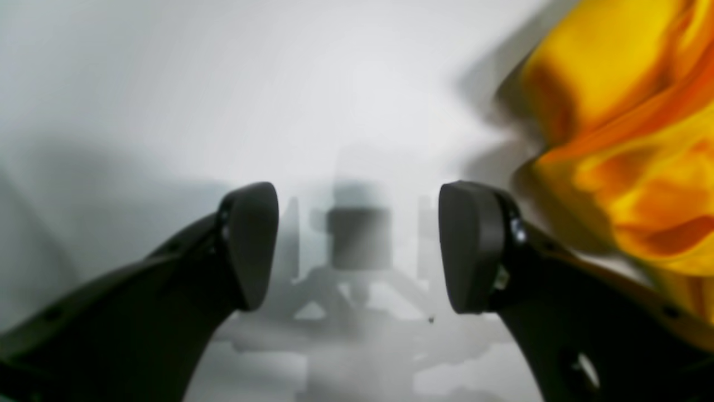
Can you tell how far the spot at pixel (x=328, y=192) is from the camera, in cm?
15.7 cm

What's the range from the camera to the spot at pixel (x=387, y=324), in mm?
172 mm

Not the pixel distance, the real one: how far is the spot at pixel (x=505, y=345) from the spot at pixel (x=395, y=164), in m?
0.120 m

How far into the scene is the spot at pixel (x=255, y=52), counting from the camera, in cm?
14.5 cm

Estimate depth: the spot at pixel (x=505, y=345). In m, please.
0.171 m

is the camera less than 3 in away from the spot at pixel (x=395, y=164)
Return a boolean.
false

